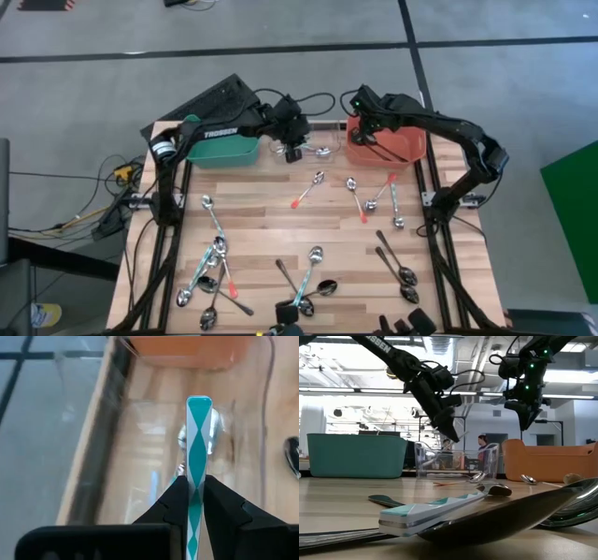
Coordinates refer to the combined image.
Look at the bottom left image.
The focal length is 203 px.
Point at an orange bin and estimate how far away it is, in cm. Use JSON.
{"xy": [187, 349], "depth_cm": 22.3}
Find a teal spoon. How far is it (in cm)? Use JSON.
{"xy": [198, 454], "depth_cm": 9.7}
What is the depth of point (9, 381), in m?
1.423
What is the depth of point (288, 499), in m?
0.201
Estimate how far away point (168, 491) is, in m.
0.084
